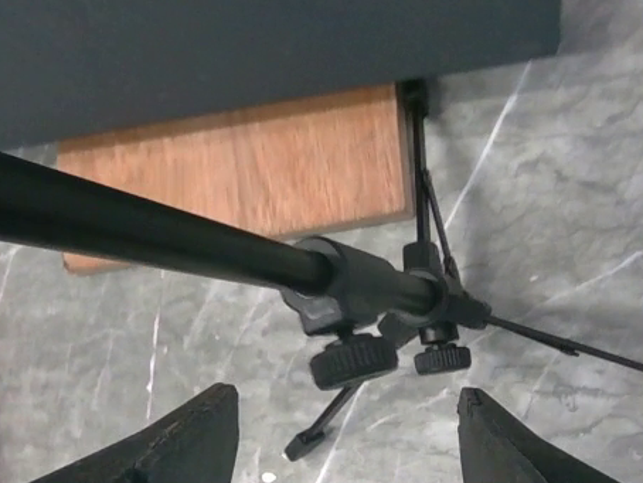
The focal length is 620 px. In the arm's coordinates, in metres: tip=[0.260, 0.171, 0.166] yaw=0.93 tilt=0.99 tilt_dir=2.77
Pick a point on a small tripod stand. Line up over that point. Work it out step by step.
Small tripod stand: pixel (444, 357)
Spot straight below the gripper: (347, 397)
Error right in the picture: about -0.001 m
Error up in the picture: about 0.010 m
Picture right, in the arm's axes = (cos(yaw), sin(yaw)) = (cos(0.93), sin(0.93)) = (0.598, 0.802)
Picture up, in the arm's axes = (-sin(yaw), cos(yaw)) = (-0.802, 0.598)
Move = error right * picture right + error up * picture up = -0.001 * (0.598, 0.802) + 0.010 * (-0.802, 0.598) = (-0.009, 0.005) m
New position = tip + move = (0.260, 0.171) + (-0.009, 0.005) = (0.251, 0.176) m
Distance to move = sqrt((-0.009)^2 + 0.005^2) = 0.010 m
Already lined up (within 0.02 m)? 0.010 < 0.02, so yes
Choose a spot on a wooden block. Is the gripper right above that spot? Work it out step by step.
Wooden block: pixel (289, 167)
Spot straight below the gripper: (347, 397)
Error right in the picture: about -0.094 m
Error up in the picture: about 0.107 m
Picture right, in the arm's axes = (cos(yaw), sin(yaw)) = (cos(0.93), sin(0.93)) = (0.598, 0.802)
Picture up, in the arm's axes = (-sin(yaw), cos(yaw)) = (-0.802, 0.598)
Move = error right * picture right + error up * picture up = -0.094 * (0.598, 0.802) + 0.107 * (-0.802, 0.598) = (-0.142, -0.011) m
New position = tip + move = (0.260, 0.171) + (-0.142, -0.011) = (0.118, 0.160) m
Distance to move = sqrt((-0.142)^2 + (-0.011)^2) = 0.142 m
Lined up (within 0.02 m)? 0.142 >= 0.02, so no
